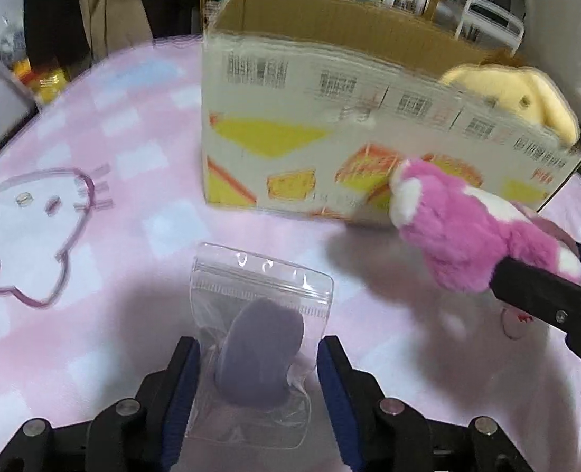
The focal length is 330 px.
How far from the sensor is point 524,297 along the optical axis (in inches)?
4.23

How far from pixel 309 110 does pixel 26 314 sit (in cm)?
19.5

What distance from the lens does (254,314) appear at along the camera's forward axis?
11.5 centimetres

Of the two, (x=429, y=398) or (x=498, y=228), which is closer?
(x=498, y=228)

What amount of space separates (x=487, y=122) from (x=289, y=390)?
0.522 feet

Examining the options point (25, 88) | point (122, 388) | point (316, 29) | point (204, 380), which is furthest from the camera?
point (25, 88)

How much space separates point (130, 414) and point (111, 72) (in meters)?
0.415

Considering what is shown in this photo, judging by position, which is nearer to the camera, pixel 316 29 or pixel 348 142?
pixel 348 142

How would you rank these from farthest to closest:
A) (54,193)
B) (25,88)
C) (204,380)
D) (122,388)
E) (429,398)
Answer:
(25,88) → (54,193) → (429,398) → (122,388) → (204,380)

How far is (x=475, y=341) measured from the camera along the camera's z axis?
0.603ft

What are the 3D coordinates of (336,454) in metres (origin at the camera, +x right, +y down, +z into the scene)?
(0.025, 0.106, 0.133)

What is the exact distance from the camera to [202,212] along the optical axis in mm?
199

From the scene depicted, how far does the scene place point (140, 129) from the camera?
24.6 cm

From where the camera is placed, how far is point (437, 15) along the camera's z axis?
759 mm

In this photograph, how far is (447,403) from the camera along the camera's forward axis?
0.515 feet

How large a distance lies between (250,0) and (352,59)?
0.150m

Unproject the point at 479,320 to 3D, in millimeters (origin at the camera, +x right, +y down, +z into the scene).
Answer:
(133, 55, 193)

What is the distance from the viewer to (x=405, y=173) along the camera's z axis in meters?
0.150

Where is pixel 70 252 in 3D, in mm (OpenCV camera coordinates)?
(-137, 8, 171)

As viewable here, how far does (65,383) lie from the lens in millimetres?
127

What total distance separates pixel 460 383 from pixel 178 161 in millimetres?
241

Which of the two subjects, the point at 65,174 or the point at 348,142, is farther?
the point at 65,174

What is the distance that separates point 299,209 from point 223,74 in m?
0.099
